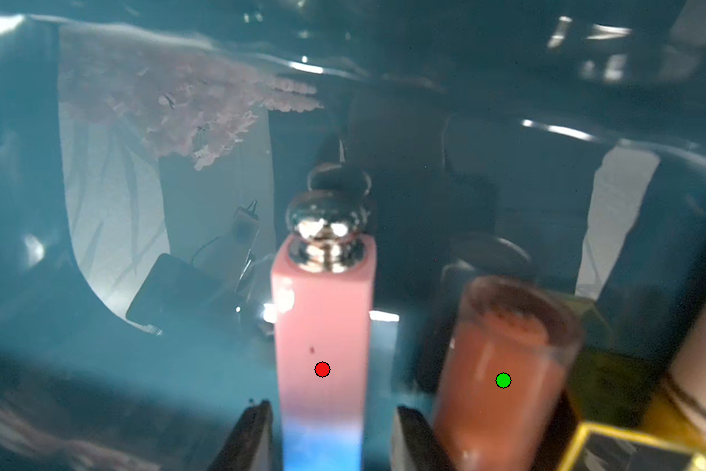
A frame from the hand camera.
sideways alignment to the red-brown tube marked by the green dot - 3 centimetres right
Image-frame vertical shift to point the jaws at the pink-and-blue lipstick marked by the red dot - up
